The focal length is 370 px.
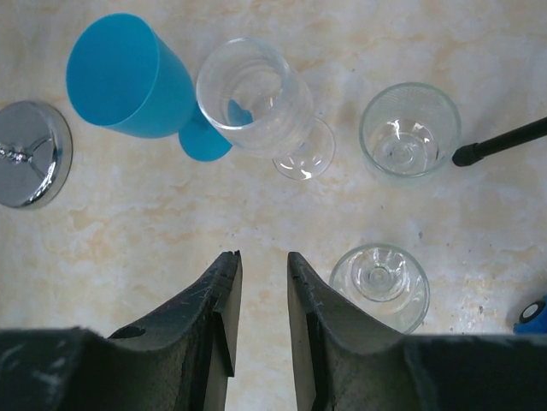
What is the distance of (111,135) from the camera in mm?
466

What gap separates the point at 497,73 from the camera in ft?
1.136

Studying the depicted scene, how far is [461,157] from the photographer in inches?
13.22

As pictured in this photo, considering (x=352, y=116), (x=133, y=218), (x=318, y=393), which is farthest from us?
(x=133, y=218)

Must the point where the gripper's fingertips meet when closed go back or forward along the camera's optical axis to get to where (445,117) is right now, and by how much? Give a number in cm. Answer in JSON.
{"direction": "forward", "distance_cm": 11.4}

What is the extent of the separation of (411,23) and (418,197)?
0.176m

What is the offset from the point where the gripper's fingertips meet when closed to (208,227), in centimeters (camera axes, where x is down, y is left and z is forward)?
(0.3, 6.8, 26.9)

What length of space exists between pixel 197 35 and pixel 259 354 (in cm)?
37.2

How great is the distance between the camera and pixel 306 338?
0.087 m

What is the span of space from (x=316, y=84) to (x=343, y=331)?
1.175ft

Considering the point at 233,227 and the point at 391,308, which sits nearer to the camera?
the point at 391,308

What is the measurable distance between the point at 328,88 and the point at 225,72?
7.18 inches

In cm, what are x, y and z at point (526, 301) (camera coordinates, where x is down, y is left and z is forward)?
(8.5, -22.5, 32.6)

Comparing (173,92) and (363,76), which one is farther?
(363,76)

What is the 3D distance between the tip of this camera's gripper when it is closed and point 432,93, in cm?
18.7

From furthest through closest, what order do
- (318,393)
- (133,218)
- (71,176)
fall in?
(71,176) → (133,218) → (318,393)

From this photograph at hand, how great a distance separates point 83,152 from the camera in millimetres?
476

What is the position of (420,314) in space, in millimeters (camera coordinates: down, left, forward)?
(103, -139, 348)

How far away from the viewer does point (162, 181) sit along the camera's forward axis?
1.442ft

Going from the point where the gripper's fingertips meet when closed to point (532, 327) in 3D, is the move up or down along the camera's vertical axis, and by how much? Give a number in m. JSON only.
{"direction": "down", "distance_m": 0.078}

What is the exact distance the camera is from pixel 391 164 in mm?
346

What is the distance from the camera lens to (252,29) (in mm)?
421

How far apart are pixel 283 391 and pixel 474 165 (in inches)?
11.55

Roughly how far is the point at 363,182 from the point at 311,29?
17.7 centimetres

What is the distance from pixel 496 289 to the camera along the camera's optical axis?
0.333 metres

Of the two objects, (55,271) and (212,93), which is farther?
(55,271)

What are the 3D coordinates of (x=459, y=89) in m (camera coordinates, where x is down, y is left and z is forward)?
(-0.111, -0.179, 0.355)
